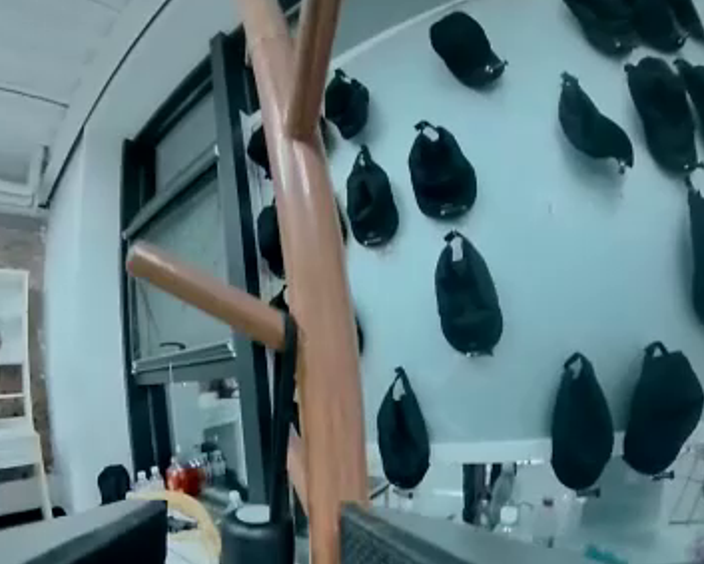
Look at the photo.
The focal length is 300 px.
In the real scene, pixel 284,196 and pixel 102,254 are separated by one hundred sixty-nine centimetres, point to point.
The pole at 322,407 appears at a camera distance of twelve centimetres.
Measured point to point, the pole at 322,407 and the peg at 206,297 are seven centimetres apart.
With the peg at 206,297 set to zero depth, pixel 284,196 sits at three centimetres.
